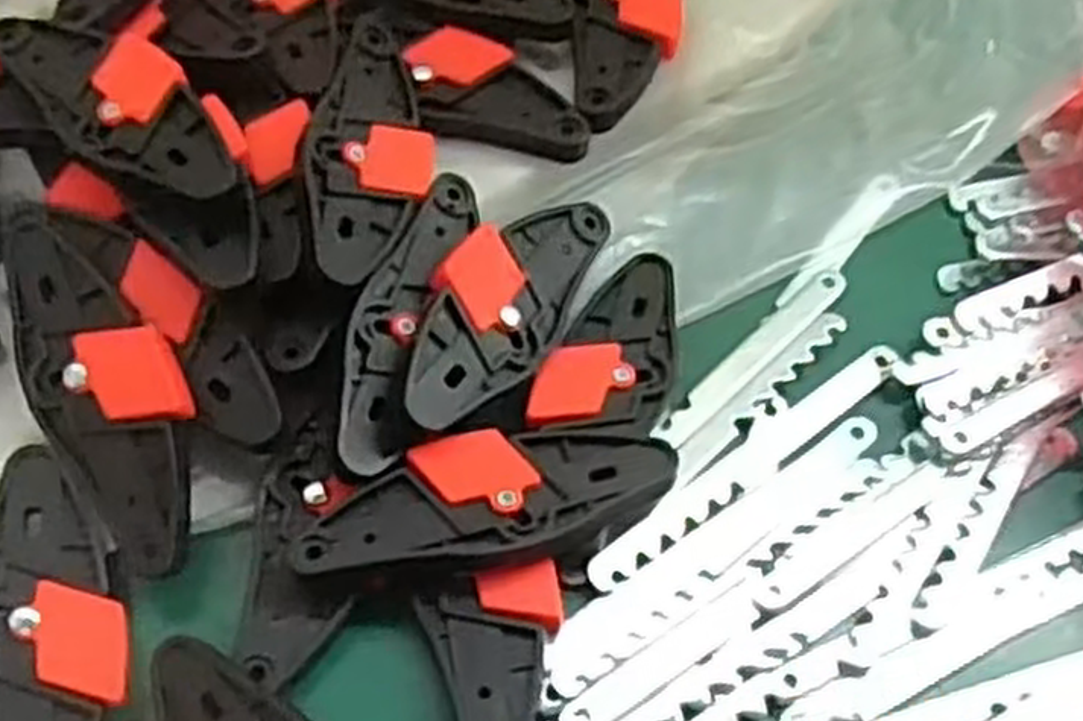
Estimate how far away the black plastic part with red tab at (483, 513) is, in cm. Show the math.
Edge pixels: (300, 511), (671, 485)
Real span ≈ 12.2 cm
Apparent span = √((671 - 300)² + (511 - 485)²) = 372 px
Focal length ≈ 1180 px
Distance = focal length · real span / apparent span = 1180 · 12.2 / 372 = 38.7 cm
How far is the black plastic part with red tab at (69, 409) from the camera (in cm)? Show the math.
Edge pixels: (16, 208), (170, 574)
Real span ≈ 13.1 cm
Apparent span = √((170 - 16)² + (574 - 208)²) = 397 px
Distance = focal length · real span / apparent span = 1180 · 13.1 / 397 = 38.9 cm
